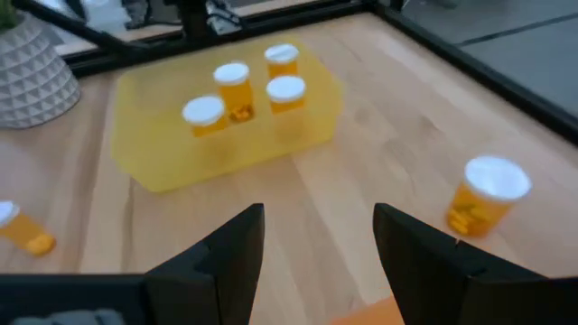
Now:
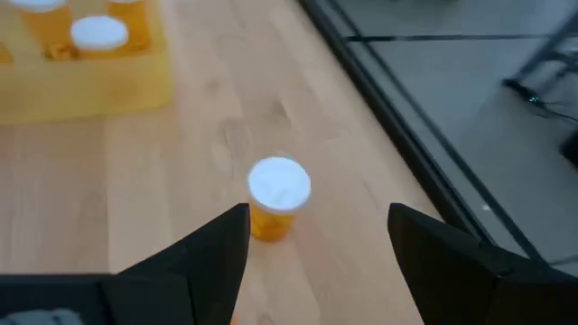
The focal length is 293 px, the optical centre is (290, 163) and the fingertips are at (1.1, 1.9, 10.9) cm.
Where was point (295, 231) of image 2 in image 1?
[498, 226]
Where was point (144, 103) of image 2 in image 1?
[319, 138]
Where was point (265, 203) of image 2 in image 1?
[490, 193]
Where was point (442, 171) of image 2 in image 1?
out of view
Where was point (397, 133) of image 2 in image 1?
[563, 123]
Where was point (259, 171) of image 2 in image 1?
[476, 167]
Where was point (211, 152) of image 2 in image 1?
[388, 167]
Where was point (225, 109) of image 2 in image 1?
[381, 132]
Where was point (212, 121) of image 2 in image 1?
[375, 143]
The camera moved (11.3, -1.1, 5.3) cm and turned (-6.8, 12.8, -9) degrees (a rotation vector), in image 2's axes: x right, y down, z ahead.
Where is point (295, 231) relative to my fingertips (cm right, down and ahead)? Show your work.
Match in image 1: (498, 226)
Lens distortion: small
Corrected for the turn = (498, 226) rotated by (6.8, -12.8, 9) degrees = (401, 208)
Disparity in x = 401 - 295 = 106 px
Pixels from centre = 401 - 290 = 111 px
Depth = (focal length * move right - pixels from centre * move ahead) / disparity = (293 * 11.3 - 111 * 5.3) / 106 = (3310.9 - 588.3) / 106 = 2722.6 / 106 = 25.7 cm
Right of the camera = (x - centre x) * depth / focal length = (295 - 290) * 25.7 / 293 = 0.4 cm
Down from the camera = (y - centre y) * depth / focal length = (231 - 163) * 25.7 / 293 = 6.0 cm
Offset = (right, down, depth) - fingertips = (0.4, 6.0, 25.7) - (1.1, 1.9, 10.9) = (-0.7, 4.1, 14.8) cm
Between the fingers? no
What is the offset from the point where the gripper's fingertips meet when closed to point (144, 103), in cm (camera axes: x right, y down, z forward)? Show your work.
Match in image 1: (319, 138)
Lens distortion: small
Corrected for the turn = (319, 138) rotated by (6.8, -12.8, 9) degrees = (260, 102)
Disparity in x = 260 - 144 = 116 px
Pixels from centre = 260 - 290 = -30 px
Depth = (focal length * move right - pixels from centre * move ahead) / disparity = (293 * 11.3 - (-30) * 5.3) / 116 = (3310.9 - (-159)) / 116 = 3469.9 / 116 = 29.9 cm
Right of the camera ≈ -15.1 cm
Down from the camera ≈ -6.2 cm
Offset = (right, down, depth) - fingertips = (-15.1, -6.2, 29.9) - (1.1, 1.9, 10.9) = (-16.2, -8.1, 19.0) cm
Between the fingers? no
